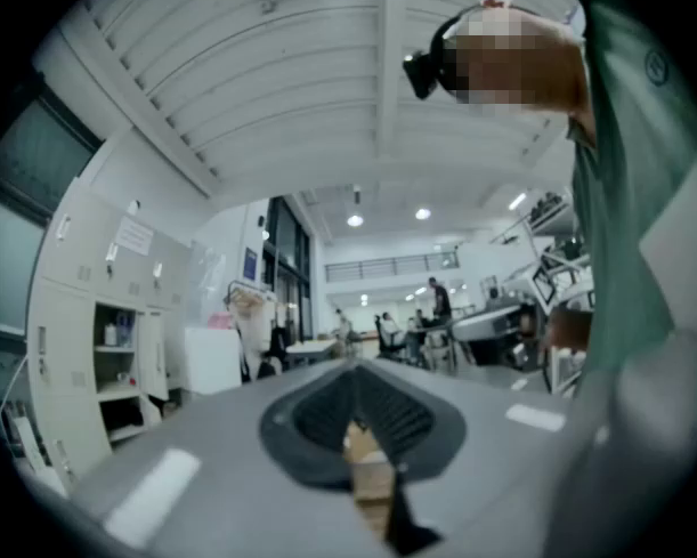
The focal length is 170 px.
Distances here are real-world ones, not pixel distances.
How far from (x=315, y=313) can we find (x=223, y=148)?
4.924 m

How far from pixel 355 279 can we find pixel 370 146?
207.50 inches

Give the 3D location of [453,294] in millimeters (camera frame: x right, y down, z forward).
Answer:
(3937, 618, 5826)

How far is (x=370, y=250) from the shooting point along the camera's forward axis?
6.694 metres

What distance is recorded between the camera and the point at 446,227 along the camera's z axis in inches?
249.53

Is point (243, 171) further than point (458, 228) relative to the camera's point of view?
No

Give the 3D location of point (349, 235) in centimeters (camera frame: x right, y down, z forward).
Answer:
(4.1, -179.4, 695.4)

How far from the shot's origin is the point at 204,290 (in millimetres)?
1136

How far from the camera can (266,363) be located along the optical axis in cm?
197.7

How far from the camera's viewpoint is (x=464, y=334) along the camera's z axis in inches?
7.39

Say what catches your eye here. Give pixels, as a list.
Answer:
- lockers (104,349)

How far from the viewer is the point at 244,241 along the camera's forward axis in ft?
7.178

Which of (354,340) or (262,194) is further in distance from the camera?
(354,340)

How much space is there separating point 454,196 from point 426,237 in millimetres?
2005

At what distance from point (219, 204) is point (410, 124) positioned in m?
2.148

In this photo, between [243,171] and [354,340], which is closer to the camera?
[243,171]

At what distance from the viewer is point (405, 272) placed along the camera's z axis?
20.727 feet

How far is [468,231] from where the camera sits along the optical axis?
6.117m
